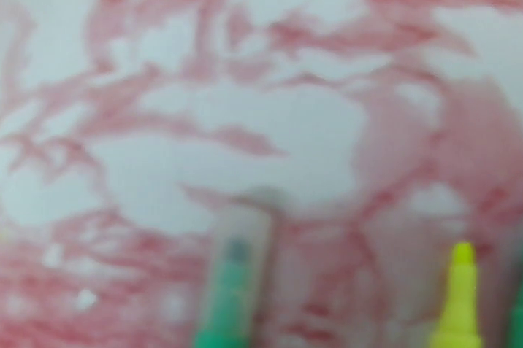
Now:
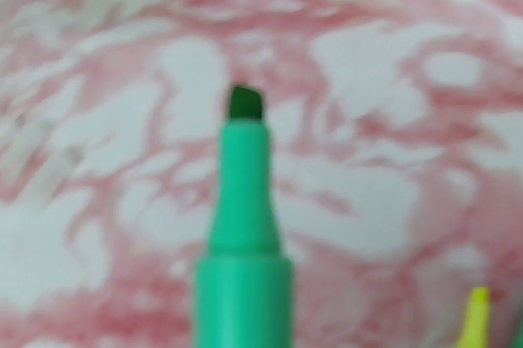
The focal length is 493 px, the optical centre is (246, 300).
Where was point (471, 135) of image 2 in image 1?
[426, 37]
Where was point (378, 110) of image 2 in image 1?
[297, 12]
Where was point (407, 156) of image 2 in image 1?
[344, 68]
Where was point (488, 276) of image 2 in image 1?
[469, 224]
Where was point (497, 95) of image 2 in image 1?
out of view
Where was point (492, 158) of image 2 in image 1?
[458, 66]
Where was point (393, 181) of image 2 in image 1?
[327, 103]
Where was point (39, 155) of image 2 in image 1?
out of view
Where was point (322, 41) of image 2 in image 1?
out of view
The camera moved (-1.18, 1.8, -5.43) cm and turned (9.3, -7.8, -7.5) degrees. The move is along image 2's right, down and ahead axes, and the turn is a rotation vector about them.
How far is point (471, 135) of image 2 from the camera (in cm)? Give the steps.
In image 1: (426, 37)
Lens distortion: too large to triangulate
Depth by eye ≈ 19.6 cm
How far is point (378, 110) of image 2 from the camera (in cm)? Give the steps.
In image 1: (297, 12)
Lens distortion: too large to triangulate
Depth by eye ≈ 21.0 cm
